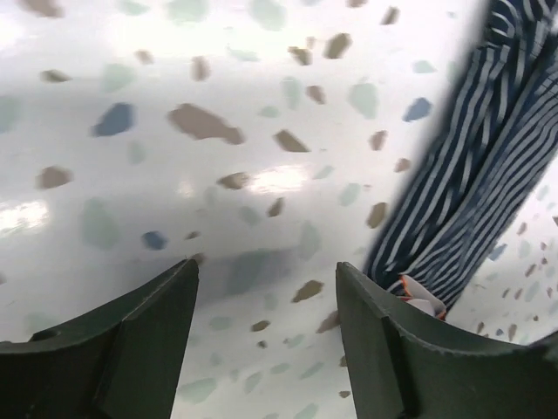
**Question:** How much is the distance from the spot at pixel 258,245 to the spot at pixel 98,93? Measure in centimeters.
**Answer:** 9.1 cm

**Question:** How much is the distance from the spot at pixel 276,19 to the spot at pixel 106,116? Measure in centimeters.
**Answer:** 7.6 cm

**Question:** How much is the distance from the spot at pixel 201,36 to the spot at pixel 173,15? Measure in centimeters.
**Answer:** 1.2 cm

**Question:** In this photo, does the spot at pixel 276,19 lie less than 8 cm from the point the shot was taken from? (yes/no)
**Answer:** no

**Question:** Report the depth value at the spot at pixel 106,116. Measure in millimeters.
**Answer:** 121 mm

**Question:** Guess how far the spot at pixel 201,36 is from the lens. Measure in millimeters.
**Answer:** 126 mm

